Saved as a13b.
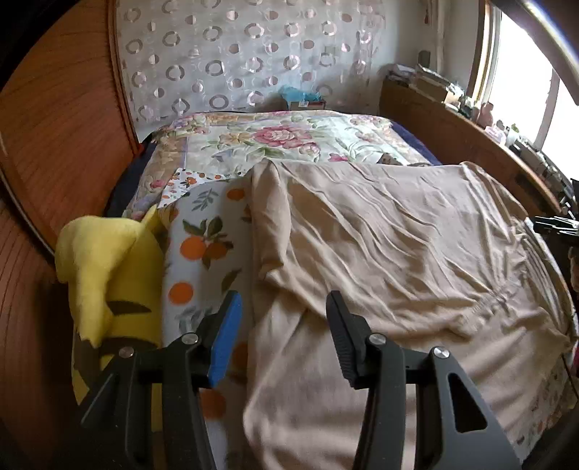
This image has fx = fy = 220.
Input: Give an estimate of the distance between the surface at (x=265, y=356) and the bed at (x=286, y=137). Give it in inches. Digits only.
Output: 37.0
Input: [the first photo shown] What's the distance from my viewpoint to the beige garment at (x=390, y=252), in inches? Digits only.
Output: 7.3
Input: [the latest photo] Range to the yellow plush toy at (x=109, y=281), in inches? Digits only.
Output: 9.2
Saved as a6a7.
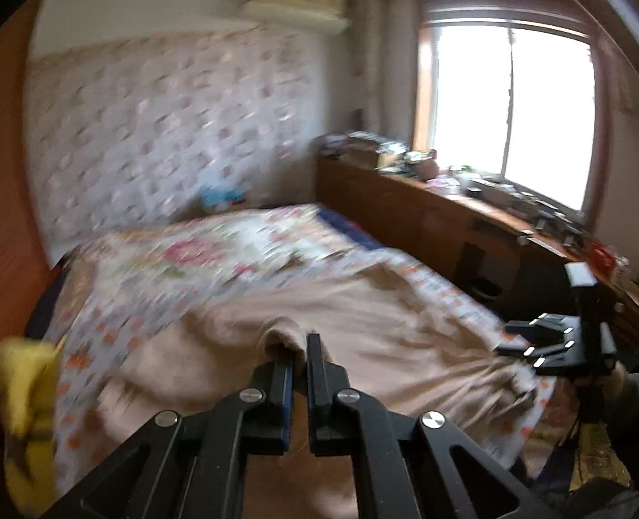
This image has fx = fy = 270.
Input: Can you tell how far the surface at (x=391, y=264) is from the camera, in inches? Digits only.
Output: 20.0
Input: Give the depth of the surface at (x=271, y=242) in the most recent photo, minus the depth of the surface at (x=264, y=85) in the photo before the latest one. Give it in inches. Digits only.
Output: -11.0
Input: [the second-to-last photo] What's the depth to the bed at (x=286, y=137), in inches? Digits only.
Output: 35.5
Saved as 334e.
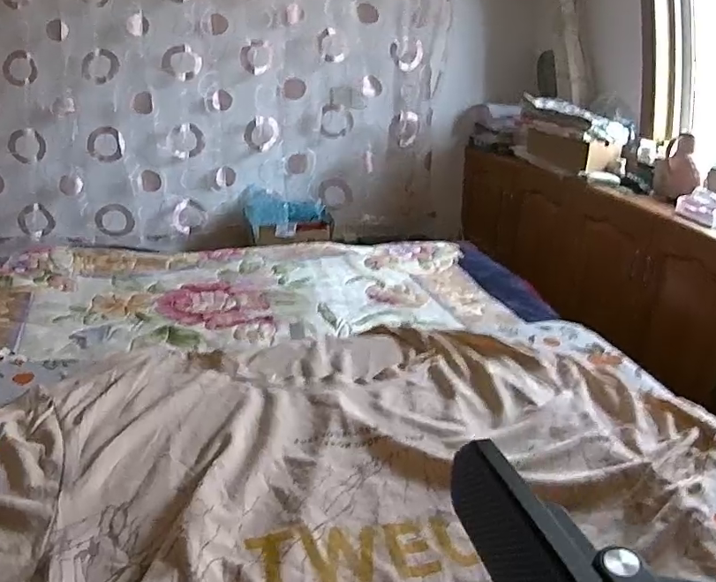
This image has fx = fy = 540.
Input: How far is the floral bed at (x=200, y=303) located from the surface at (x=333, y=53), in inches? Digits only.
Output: 53.6
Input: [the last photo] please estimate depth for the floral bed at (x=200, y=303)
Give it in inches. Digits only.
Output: 47.1
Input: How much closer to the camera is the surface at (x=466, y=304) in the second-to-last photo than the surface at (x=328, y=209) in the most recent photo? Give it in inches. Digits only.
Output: 73.2
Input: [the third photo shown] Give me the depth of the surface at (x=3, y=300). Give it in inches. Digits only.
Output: 40.7
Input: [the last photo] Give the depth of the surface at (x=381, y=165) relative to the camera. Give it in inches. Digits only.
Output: 91.1
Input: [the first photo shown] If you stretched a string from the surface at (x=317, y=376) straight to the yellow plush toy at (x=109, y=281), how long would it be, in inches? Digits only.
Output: 11.0
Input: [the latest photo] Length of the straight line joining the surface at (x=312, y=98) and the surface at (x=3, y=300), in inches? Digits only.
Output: 58.6
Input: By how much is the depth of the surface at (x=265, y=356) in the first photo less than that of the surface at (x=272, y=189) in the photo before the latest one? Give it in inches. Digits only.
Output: 83.0
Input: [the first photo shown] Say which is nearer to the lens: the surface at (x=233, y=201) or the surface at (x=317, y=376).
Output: surface at (x=317, y=376)
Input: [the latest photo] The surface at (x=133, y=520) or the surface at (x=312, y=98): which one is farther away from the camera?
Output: surface at (x=312, y=98)
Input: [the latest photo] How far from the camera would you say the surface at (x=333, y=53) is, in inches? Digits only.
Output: 82.2
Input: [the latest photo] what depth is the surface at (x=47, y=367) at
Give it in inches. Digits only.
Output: 17.4
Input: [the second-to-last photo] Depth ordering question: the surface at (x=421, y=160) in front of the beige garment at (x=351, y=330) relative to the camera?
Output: No.
